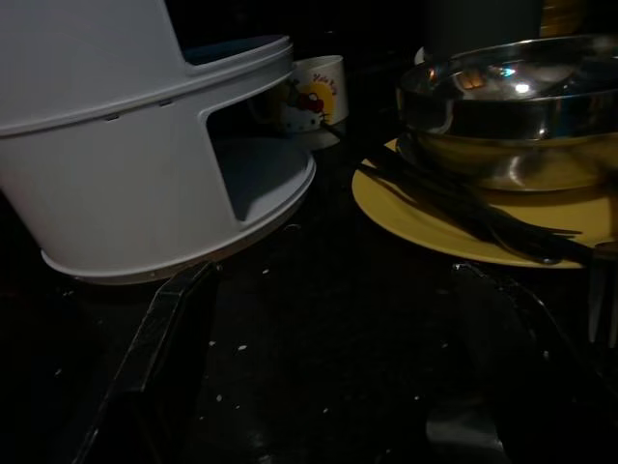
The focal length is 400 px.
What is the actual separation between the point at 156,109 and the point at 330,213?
0.137 m

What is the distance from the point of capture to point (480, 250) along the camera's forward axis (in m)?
0.196

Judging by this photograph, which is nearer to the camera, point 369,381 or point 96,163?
point 369,381

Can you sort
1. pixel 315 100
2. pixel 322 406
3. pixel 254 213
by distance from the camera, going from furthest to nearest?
pixel 315 100, pixel 254 213, pixel 322 406

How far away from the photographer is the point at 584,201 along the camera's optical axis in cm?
22.9

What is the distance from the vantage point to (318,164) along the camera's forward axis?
0.376m

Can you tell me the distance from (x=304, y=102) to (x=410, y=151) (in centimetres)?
14.0

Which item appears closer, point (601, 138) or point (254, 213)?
point (601, 138)

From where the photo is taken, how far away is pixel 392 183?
28.7 centimetres

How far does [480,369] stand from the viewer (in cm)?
9.1

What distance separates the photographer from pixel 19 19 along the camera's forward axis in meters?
0.183

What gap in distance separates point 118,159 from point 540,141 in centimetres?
22.5

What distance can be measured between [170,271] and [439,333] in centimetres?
16.7

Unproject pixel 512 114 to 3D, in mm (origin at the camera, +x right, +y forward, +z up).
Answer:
(103, 202, 58)

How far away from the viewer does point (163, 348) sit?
70 mm

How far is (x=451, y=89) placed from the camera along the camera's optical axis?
0.943 feet

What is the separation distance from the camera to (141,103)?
0.207 m

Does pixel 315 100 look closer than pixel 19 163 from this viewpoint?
No

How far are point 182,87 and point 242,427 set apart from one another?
6.66 inches

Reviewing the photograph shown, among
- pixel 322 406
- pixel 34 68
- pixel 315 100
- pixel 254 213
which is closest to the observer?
pixel 322 406

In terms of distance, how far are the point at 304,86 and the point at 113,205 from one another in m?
0.222

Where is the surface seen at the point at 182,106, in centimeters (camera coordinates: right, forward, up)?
(-7.1, 21.6, 6.6)

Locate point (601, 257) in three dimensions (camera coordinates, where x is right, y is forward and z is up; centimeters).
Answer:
(10.8, 14.6, -1.1)
